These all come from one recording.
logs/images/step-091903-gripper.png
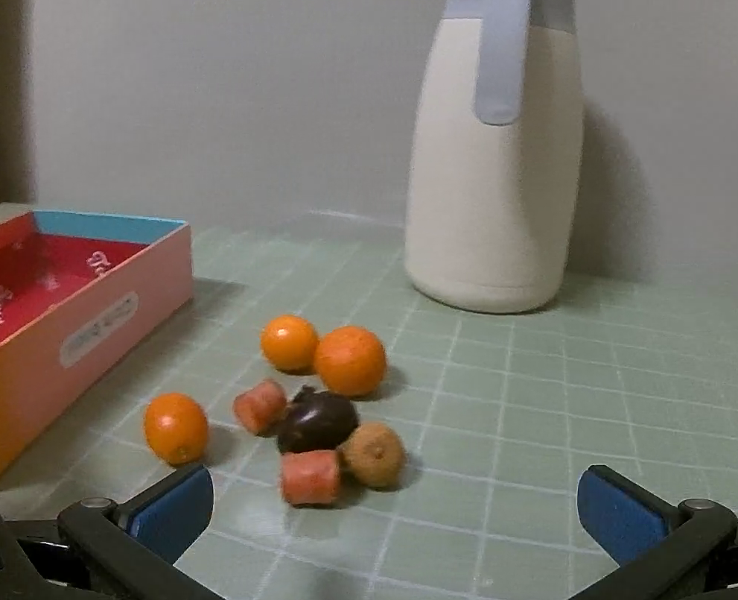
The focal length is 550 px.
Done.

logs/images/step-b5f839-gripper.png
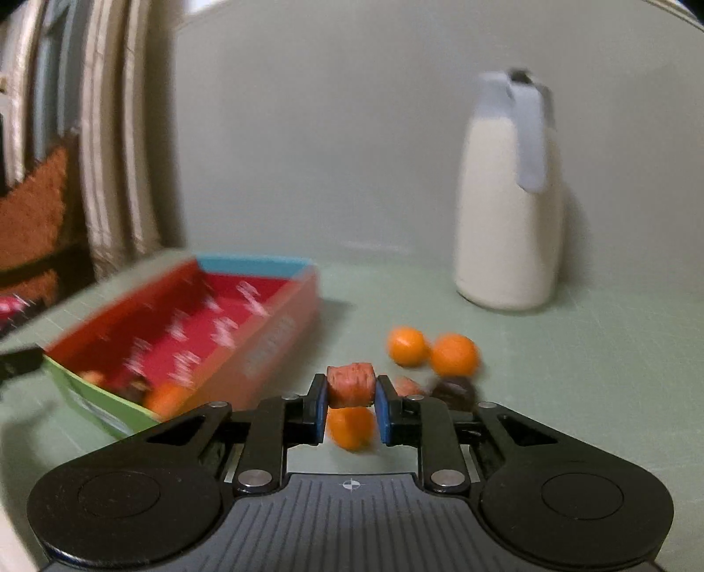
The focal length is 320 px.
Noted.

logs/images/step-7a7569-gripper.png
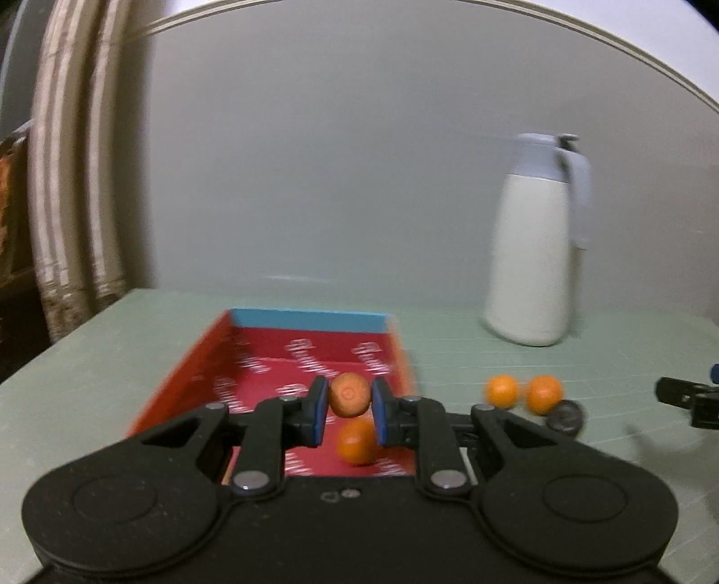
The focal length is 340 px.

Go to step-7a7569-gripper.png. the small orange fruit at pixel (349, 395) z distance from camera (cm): 13
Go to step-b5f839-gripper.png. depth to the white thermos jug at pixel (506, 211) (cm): 30
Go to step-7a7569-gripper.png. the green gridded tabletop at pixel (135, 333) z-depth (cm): 38
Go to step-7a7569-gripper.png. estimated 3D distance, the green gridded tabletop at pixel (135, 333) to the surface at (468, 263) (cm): 51
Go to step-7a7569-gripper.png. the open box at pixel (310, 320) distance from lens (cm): 33
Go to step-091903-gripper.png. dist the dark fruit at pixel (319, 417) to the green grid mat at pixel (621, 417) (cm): 18
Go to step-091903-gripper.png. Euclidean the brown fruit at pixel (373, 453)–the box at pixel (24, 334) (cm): 17
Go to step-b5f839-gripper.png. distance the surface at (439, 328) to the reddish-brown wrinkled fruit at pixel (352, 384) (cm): 22
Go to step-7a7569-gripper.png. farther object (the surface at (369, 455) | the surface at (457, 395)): surface at (457, 395)
